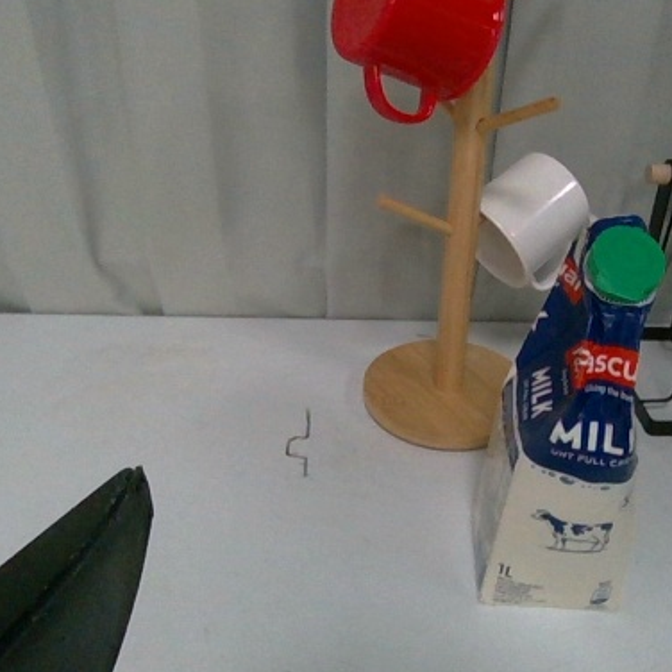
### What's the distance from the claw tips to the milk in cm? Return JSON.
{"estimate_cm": 21.7}

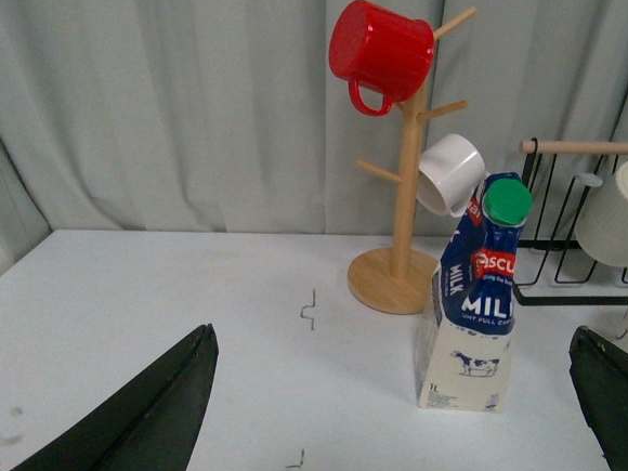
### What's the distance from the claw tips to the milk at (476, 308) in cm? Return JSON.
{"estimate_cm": 21.8}

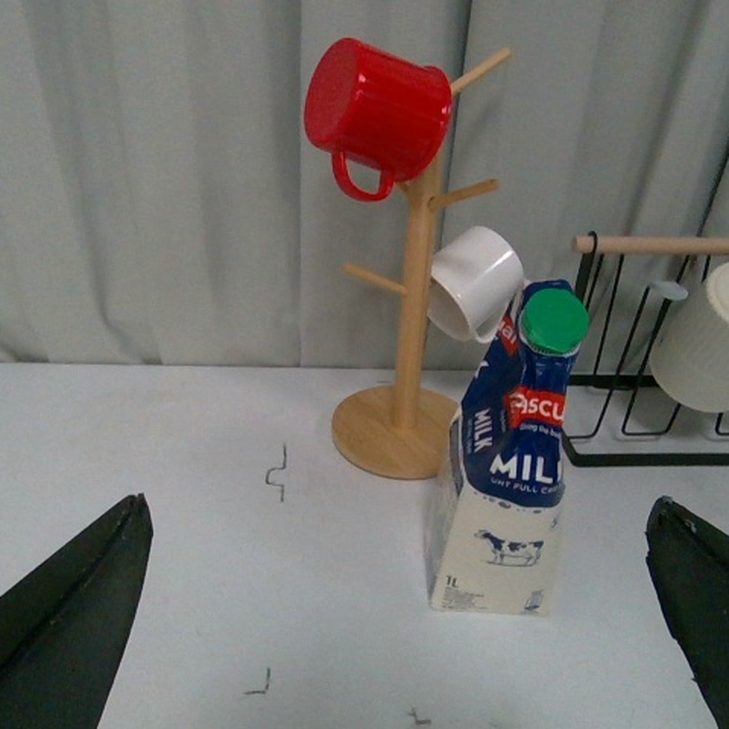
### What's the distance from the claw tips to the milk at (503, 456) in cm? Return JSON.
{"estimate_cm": 21.8}

